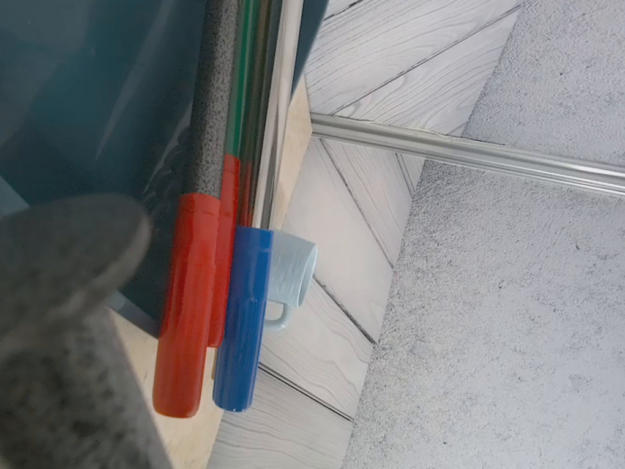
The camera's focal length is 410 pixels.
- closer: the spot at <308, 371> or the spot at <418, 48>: the spot at <418, 48>
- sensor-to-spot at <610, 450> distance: 65.9 cm
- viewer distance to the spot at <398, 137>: 74.9 cm
